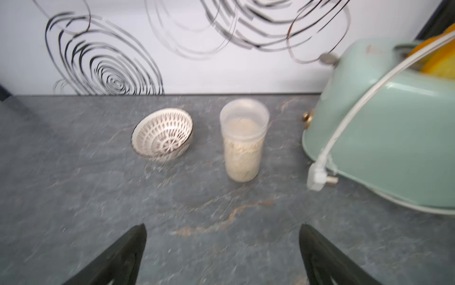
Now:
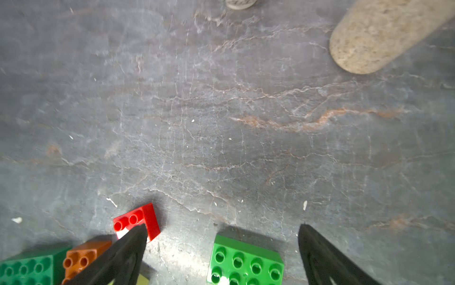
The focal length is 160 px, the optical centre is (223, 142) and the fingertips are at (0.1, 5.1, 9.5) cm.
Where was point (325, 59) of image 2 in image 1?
[225, 177]
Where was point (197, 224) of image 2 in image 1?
out of view
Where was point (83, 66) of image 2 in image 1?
[55, 222]
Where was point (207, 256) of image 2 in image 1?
out of view
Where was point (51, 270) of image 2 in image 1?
out of view
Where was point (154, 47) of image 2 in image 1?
[115, 194]
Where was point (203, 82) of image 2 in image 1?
[149, 211]
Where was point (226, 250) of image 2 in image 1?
out of view
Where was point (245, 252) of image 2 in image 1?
out of view
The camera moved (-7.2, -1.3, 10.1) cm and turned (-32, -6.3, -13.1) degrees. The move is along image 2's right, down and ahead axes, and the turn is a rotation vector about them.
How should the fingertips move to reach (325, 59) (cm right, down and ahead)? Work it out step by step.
In image 1: (225, 177)
Lens distortion: small
With the camera's turn undone = (225, 177) rotated by (32, 6.3, 13.1) degrees = (246, 87)
Parallax in x = 246 - 325 = -79 px
Pixels from centre = 246 - 223 = 23 px
Depth = (focal length * move right - pixels from centre * move ahead) / parallax = (160 * (-7.2) - 23 * 10.1) / (-79) = (-1152 - 232.3) / (-79) = -1384.3 / (-79) = 17.5 cm
Right of the camera: about 11.3 cm
Down from the camera: about -8.4 cm
Offset = (right, down, depth) - fingertips = (11.3, -8.4, 17.5) - (0.1, 5.1, 9.5) = (11.2, -13.5, 8.0) cm
Would the fingertips close on that exact spot? no
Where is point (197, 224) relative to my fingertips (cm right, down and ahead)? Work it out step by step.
In image 1: out of view, so can't triangulate
Depth by eye: about 16.6 cm
Right of the camera: about -2.7 cm
Down from the camera: about 7.9 cm
Offset = (right, down, depth) - fingertips = (-2.7, 7.9, 16.6) - (0.1, 5.1, 9.5) = (-2.8, 2.8, 7.1) cm
Would the fingertips close on that exact spot? no
